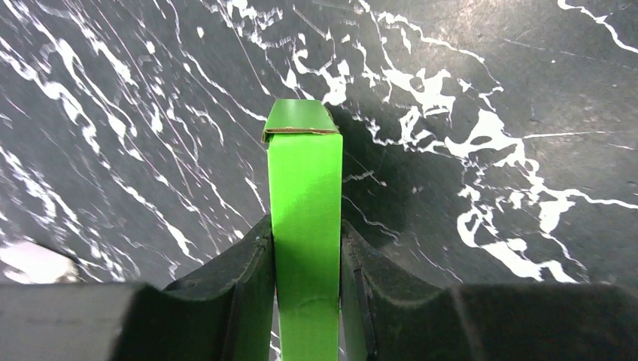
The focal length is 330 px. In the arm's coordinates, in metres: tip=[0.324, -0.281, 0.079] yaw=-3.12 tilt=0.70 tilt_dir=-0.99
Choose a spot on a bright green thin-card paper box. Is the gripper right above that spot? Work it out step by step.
Bright green thin-card paper box: pixel (302, 135)
Going straight down, the gripper lands at: (349, 185)
Offset right in the image ≈ 0.012 m, ignoring height (the point only appears left of the landing spot because of the viewpoint)
Offset up in the image ≈ 0.045 m
Image right, in the arm's axes = (cos(yaw), sin(yaw)) = (cos(-3.12), sin(-3.12)) = (-1.000, -0.022)
Image up, in the arm's axes = (-sin(yaw), cos(yaw)) = (0.022, -1.000)
Move = offset right * image right + offset up * image up = 0.012 * (-1.000, -0.022) + 0.045 * (0.022, -1.000) = (-0.011, -0.045) m
Goal = tip + move = (0.324, -0.281) + (-0.011, -0.045) = (0.313, -0.326) m
Distance to move = sqrt((-0.011)^2 + (-0.045)^2) = 0.046 m
Lined up (within 0.02 m)? 0.046 >= 0.02, so no
